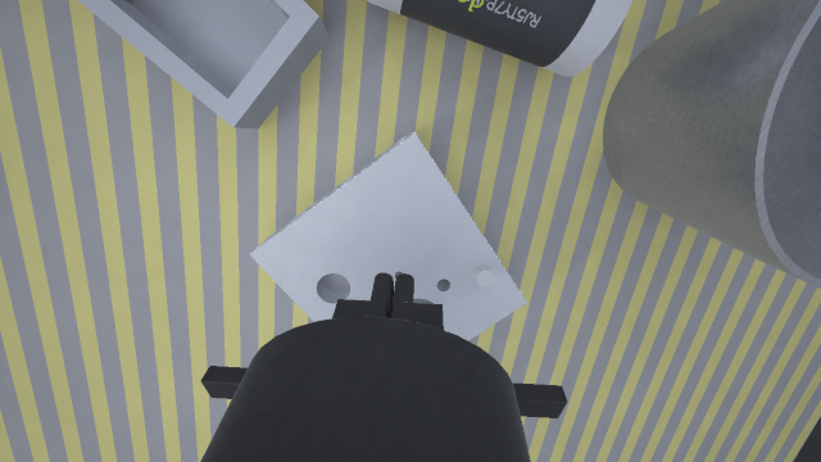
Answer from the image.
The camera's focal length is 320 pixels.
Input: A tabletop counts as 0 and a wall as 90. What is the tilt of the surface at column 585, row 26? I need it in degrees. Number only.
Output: 30
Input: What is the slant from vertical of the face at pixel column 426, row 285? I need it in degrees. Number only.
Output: 90
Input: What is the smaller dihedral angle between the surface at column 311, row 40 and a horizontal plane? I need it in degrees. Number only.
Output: 90
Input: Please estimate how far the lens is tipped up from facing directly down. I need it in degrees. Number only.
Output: 18
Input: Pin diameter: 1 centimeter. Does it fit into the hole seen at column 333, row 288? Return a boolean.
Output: true
